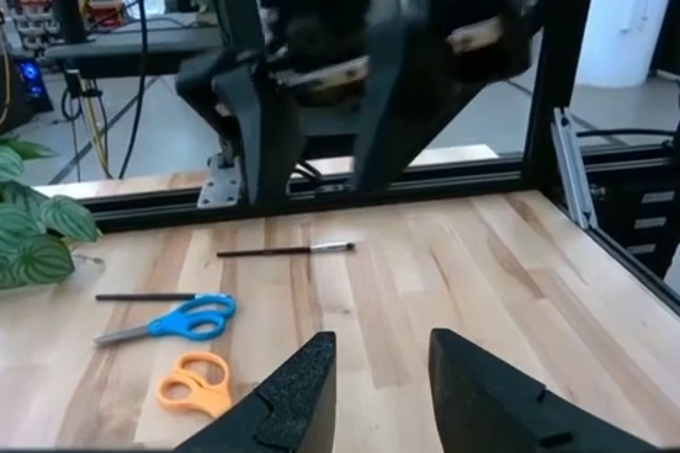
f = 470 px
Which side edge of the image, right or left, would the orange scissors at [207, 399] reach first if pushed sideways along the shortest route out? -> Left.
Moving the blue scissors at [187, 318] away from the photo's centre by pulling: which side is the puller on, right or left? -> Left.
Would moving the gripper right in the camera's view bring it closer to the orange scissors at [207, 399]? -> No.
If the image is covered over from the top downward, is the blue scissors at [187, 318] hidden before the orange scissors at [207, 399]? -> Yes.
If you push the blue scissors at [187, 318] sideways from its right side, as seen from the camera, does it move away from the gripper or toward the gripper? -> Away from the gripper.
